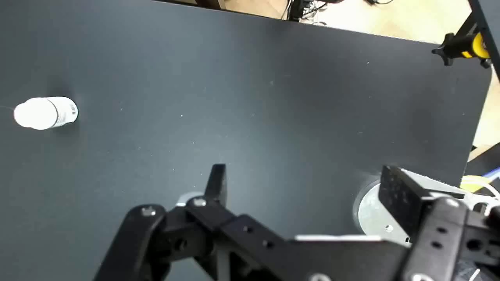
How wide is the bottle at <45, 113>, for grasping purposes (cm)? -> The width across the bottle at <45, 113> works out to 5.7 centimetres.
